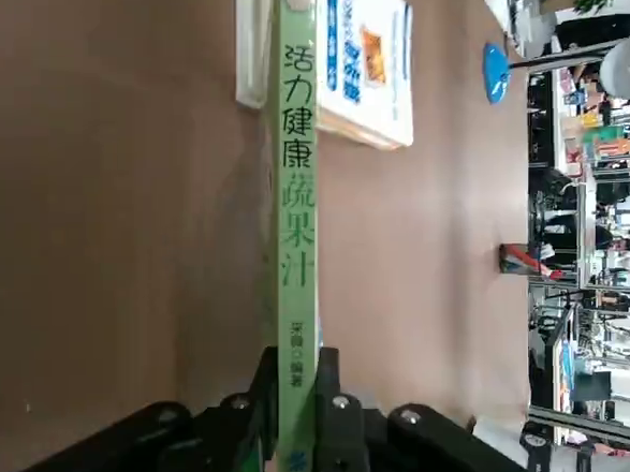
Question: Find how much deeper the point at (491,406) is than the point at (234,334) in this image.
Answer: About 64.0 cm further away.

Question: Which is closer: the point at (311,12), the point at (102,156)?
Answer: Going with the point at (311,12).

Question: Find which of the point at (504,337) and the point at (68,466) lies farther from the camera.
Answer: The point at (504,337) sits farther back.

